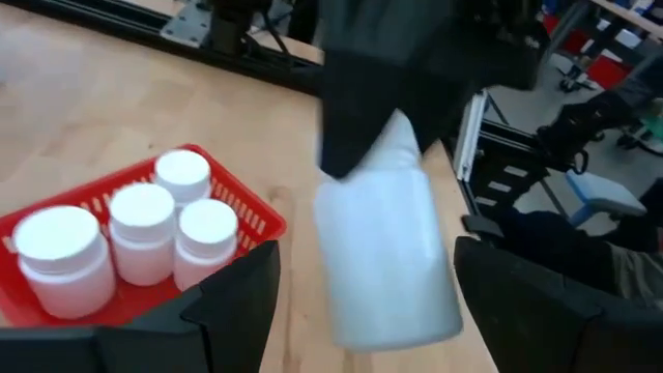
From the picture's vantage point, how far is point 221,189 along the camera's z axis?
0.275 metres

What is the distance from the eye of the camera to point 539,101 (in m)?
3.652

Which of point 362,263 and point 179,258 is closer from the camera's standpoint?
point 362,263

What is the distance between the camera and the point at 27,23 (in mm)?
404

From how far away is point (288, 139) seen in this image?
0.419 metres

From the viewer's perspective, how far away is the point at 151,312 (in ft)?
0.207

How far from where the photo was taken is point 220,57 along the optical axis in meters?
0.466

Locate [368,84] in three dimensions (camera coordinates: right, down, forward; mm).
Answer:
(10, -30, 95)

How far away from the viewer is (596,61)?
3.595m

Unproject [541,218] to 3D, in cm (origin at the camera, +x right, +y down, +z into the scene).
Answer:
(45.7, 6.2, 73.6)

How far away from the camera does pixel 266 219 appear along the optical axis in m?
0.259

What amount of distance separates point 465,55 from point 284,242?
0.231 metres

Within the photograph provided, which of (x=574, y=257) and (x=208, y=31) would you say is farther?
(x=574, y=257)

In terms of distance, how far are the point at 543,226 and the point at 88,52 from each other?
0.853m

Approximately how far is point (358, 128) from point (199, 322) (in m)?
0.066

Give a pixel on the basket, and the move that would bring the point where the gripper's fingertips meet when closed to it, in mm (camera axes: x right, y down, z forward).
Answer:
(260,211), offset (-67, -2, 150)

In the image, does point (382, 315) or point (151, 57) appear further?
point (151, 57)

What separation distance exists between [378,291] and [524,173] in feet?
2.037
